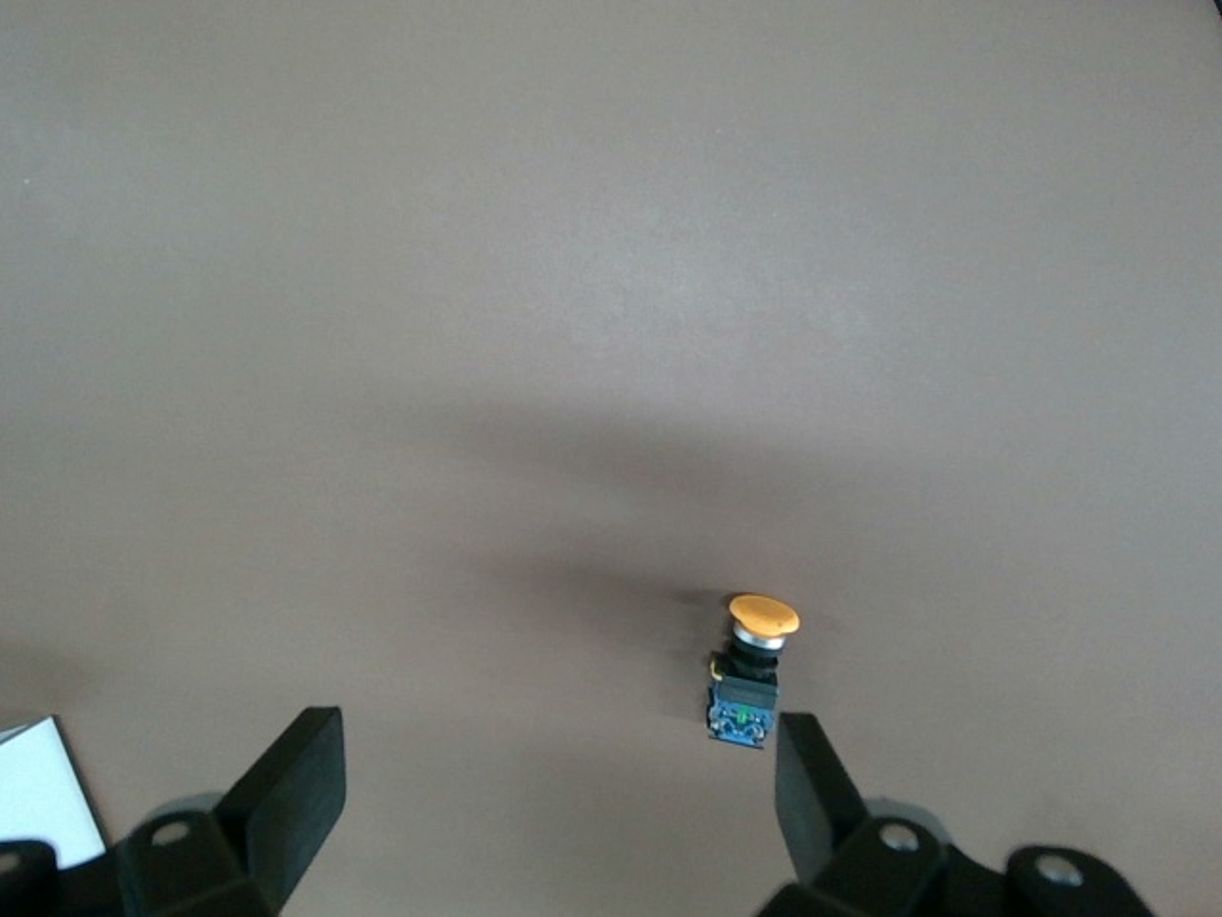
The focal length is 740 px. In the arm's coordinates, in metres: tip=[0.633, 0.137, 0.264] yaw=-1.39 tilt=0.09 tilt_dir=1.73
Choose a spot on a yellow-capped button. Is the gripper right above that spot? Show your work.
Yellow-capped button: pixel (760, 616)
Where the gripper would land: (633, 513)
Offset right in the image: about 0.071 m
Offset up in the image: about -0.055 m
Image right, in the arm's axes = (cos(yaw), sin(yaw)) = (cos(-1.39), sin(-1.39)) = (0.180, -0.984)
Image up, in the arm's axes = (-sin(yaw), cos(yaw)) = (0.984, 0.180)
Move = offset right * image right + offset up * image up = 0.071 * (0.180, -0.984) + (-0.055) * (0.984, 0.180) = (-0.041, -0.080) m
Target = tip + move = (0.633, 0.137) + (-0.041, -0.080) = (0.592, 0.057) m
Distance to move = sqrt((-0.041)^2 + (-0.080)^2) = 0.090 m
Lined up (within 0.02 m)? 0.090 >= 0.02, so no
